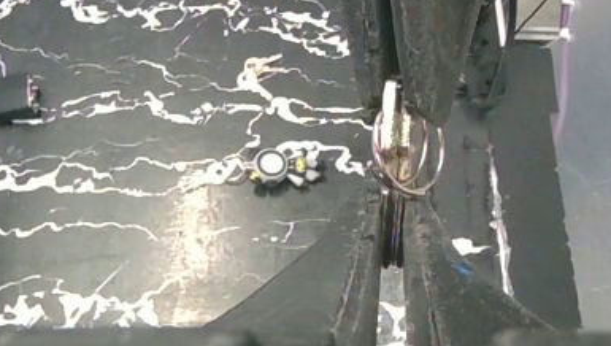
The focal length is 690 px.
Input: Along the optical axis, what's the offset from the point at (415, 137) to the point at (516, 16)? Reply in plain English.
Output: It's 0.450m farther away.
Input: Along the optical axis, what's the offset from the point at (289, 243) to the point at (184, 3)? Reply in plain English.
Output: It's 0.079m farther away.
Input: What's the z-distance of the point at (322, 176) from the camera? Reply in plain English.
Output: I'd say 0.543m.
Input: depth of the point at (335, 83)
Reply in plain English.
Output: Depth: 0.573m.
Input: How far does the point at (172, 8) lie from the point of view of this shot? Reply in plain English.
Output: It's 0.600m away.
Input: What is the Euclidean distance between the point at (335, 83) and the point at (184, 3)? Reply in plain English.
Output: It comes to 0.150m.
